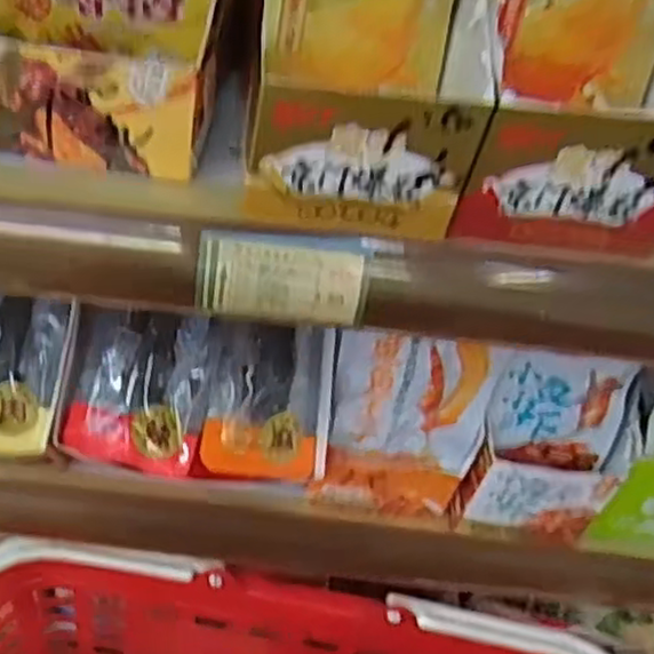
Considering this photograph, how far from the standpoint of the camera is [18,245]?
1.076ft

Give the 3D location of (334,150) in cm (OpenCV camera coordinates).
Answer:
(0.1, -6.4, 30.6)

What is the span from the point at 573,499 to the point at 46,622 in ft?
1.23

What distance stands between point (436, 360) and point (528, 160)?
12.5 centimetres

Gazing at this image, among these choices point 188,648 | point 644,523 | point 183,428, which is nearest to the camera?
point 183,428

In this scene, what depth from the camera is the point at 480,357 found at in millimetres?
425

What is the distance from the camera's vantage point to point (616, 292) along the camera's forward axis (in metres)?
0.39

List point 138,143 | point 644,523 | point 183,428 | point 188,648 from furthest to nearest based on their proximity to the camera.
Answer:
point 188,648 → point 644,523 → point 183,428 → point 138,143

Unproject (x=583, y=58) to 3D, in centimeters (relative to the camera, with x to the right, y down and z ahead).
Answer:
(10.0, -10.7, 36.1)

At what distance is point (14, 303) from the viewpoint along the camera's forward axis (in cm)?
39.3

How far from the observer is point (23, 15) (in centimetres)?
31.5

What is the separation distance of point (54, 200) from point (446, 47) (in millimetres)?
176

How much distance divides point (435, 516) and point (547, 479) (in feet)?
0.23

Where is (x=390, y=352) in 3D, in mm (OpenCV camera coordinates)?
(29, 14, 410)

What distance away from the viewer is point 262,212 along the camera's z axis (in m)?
0.32

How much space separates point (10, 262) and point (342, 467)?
0.21 m

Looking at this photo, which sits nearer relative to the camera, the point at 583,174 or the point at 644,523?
the point at 583,174

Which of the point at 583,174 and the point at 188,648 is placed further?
the point at 188,648

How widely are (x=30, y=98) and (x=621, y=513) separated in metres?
0.39

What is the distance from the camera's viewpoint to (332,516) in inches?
18.68

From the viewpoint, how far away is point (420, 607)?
50.8 centimetres

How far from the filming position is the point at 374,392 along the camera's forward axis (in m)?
0.42
